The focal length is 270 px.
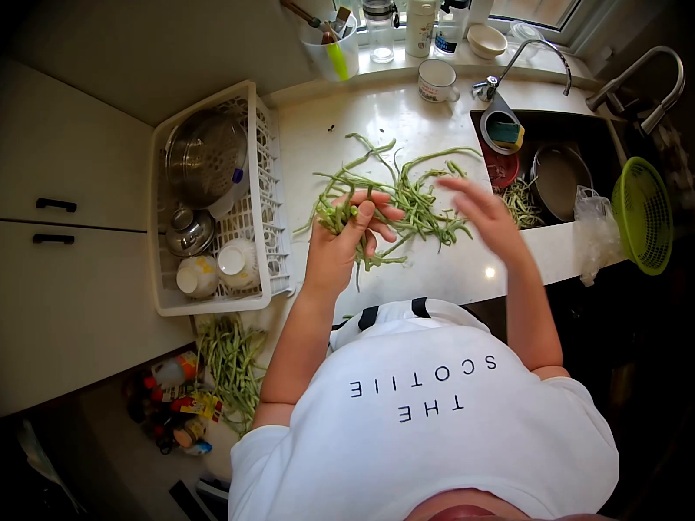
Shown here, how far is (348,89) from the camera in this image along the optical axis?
1.898 ft

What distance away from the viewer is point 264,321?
0.644m

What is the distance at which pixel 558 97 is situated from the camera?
1.665 feet

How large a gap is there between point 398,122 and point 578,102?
64.1 cm

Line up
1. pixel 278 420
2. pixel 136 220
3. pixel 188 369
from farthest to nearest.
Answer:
1. pixel 188 369
2. pixel 136 220
3. pixel 278 420

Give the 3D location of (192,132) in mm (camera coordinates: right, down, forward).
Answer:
(-418, -338, 563)

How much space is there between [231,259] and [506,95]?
0.805 m

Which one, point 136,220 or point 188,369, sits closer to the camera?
point 136,220

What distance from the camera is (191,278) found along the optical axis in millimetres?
546

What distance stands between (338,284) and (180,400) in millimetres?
746

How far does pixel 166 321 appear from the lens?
0.631 meters

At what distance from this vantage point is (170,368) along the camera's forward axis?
1.832ft

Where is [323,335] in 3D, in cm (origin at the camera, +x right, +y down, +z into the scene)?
(-3.1, 9.4, 32.4)

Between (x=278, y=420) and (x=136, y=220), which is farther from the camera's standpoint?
(x=136, y=220)

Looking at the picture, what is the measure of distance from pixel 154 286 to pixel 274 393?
0.453m

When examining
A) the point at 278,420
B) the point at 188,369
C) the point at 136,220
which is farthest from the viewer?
the point at 188,369

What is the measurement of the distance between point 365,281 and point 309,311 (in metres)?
0.298

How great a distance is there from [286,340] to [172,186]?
0.539m

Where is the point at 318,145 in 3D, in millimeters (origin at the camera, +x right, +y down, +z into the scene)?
(-74, -284, 613)

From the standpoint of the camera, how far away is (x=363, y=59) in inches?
21.09

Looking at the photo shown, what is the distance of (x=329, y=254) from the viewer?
291 mm

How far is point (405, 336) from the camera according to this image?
11.26 inches
